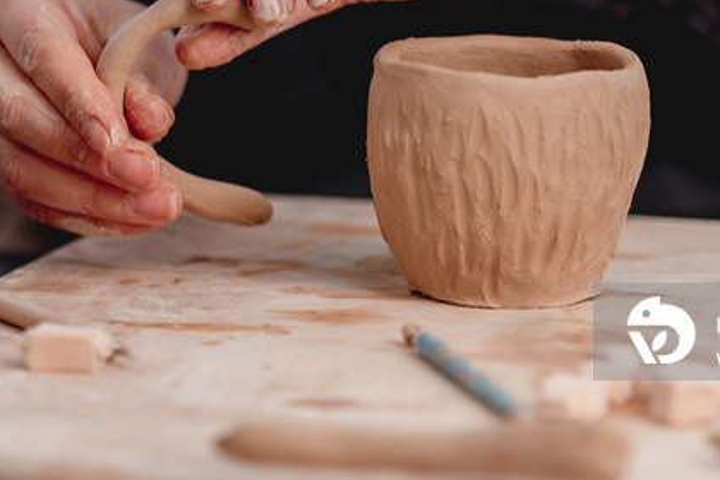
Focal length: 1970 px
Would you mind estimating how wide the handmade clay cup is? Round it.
10 cm
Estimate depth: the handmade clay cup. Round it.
65 cm
